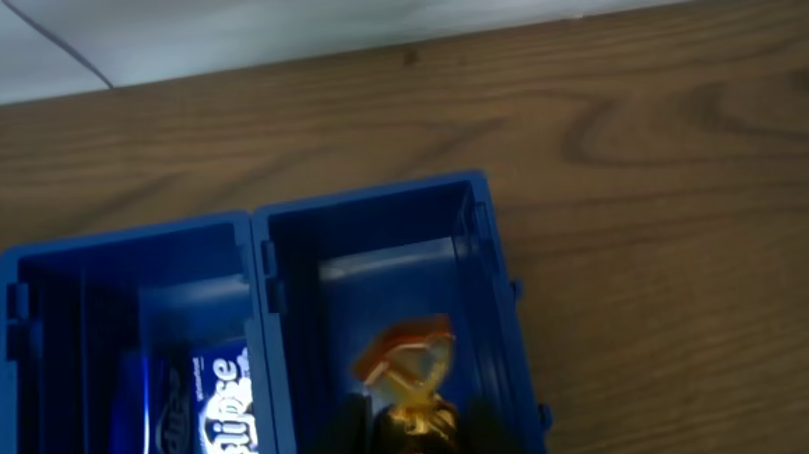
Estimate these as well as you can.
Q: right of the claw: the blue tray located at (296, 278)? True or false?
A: False
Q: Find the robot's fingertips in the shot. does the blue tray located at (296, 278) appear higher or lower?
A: Higher
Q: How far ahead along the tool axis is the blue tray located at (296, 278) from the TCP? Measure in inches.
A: Roughly 4.2 inches
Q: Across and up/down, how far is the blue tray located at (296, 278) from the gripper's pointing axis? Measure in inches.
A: 2.4 inches left, 1.4 inches down
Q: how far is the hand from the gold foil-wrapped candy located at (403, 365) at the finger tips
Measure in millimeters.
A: Roughly 17 millimeters
